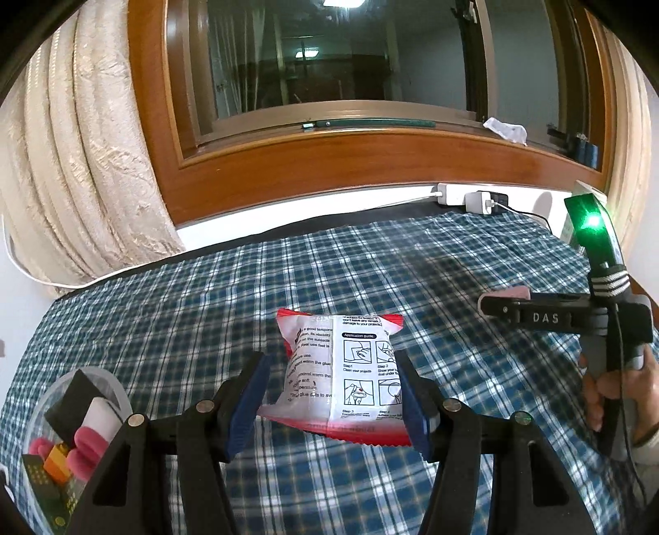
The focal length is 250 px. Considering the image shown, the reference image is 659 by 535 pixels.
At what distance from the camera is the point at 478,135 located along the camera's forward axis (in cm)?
40.5

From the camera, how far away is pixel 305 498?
4.92 inches

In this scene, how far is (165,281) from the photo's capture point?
0.348 m

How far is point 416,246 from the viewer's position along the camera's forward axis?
1.181 ft

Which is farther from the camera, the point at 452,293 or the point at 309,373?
the point at 452,293

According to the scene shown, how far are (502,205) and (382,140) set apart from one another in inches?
10.65

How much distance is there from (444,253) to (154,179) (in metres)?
0.478

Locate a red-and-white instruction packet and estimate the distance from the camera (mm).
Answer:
(348, 377), 90 mm

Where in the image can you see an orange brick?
[58,463]

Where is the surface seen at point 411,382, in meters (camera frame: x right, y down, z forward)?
(0.031, 0.036, 0.089)

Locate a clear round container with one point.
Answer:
(105,385)

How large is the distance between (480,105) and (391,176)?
401mm

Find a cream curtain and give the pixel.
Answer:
[78, 165]

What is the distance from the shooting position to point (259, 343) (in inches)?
9.39

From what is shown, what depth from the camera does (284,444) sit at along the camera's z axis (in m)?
0.158

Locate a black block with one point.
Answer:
(74, 401)

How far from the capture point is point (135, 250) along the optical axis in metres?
0.377

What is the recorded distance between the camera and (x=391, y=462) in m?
0.142

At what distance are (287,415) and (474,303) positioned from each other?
0.815 ft

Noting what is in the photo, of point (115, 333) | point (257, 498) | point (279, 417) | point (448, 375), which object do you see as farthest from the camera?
point (115, 333)

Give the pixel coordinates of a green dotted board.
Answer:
(45, 484)

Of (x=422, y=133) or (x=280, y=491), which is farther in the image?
(x=422, y=133)

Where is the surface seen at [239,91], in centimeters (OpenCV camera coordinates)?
(-19.3, -41.5, 38.4)
